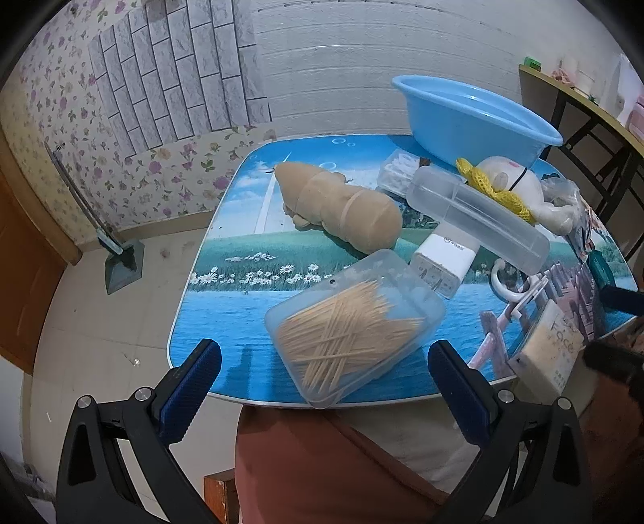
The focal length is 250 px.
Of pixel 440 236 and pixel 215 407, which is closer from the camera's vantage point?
pixel 440 236

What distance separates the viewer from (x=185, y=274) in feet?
2.969

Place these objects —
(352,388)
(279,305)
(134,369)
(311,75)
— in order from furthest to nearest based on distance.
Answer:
(134,369)
(311,75)
(279,305)
(352,388)

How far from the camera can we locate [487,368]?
124mm

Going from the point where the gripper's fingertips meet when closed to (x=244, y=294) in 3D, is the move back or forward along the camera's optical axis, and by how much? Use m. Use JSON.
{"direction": "forward", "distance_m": 0.046}

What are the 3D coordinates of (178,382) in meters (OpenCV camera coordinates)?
(-0.052, 0.041, 0.071)

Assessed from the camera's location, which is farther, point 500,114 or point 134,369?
point 134,369

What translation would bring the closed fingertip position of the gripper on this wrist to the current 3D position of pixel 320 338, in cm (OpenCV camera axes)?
(-0.1, 0.3, 0.0)

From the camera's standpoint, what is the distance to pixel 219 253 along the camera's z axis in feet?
0.675

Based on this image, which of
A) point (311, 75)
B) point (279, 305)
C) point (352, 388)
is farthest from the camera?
point (311, 75)

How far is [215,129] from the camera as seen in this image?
689 mm

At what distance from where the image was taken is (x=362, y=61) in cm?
52.6

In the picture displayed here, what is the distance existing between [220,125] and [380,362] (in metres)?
0.860

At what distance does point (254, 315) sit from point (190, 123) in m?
0.829

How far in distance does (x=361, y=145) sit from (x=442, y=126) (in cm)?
12.2

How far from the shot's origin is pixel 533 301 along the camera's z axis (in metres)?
0.146

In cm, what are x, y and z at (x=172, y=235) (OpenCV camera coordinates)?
(-73.7, -16.8, 104.1)

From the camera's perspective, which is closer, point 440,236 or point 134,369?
point 440,236

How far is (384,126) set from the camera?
71.1 centimetres

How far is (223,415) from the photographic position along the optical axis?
1.875ft

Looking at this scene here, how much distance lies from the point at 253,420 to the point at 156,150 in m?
0.995

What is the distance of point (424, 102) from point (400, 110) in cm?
57.4

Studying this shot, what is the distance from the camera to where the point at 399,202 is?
224mm

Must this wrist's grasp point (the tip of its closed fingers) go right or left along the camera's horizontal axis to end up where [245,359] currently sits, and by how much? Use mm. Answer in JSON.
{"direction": "left", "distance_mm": 50}

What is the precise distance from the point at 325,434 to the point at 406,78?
434mm

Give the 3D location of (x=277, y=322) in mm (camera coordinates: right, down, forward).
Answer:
(-27, 31, 139)

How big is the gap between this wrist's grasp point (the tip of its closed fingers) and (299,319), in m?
0.017
